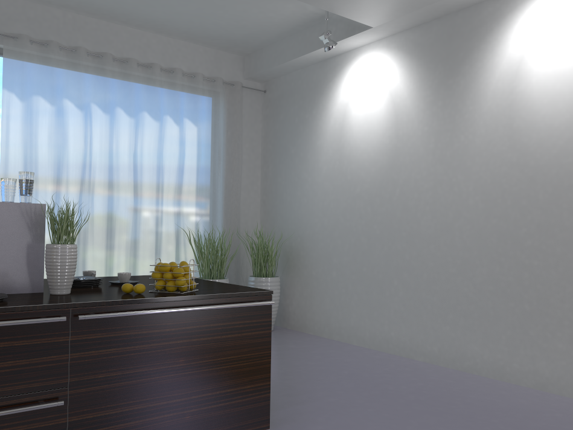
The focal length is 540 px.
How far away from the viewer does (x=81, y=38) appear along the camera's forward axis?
5.78 meters

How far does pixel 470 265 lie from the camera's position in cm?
466

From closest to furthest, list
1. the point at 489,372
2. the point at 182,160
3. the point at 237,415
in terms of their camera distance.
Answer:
the point at 237,415 < the point at 489,372 < the point at 182,160

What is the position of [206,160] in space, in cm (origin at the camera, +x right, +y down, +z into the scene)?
(-100, -68, 665)

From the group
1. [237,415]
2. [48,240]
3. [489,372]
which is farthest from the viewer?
[48,240]

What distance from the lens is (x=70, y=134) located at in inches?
223

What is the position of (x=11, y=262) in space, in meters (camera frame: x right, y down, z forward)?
(-1.34, 0.23, 2.59)

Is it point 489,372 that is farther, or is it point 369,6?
point 369,6

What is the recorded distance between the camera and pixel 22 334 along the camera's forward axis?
7.17 ft

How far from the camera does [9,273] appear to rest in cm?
259

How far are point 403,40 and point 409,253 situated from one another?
6.91 ft

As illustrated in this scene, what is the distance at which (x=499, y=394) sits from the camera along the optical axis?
400 centimetres

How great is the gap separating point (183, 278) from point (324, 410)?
4.84 ft

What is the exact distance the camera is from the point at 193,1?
5418mm

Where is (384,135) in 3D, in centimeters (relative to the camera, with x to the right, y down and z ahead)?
(100, -81, 549)

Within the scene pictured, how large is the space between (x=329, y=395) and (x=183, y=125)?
3.84m

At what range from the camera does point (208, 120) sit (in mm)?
6683

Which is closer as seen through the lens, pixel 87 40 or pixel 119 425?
pixel 119 425

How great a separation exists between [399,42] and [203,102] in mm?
2498

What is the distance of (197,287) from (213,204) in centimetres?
363

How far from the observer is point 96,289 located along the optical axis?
2853 mm

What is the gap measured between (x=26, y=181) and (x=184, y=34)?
13.6 ft

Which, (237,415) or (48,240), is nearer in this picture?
(237,415)
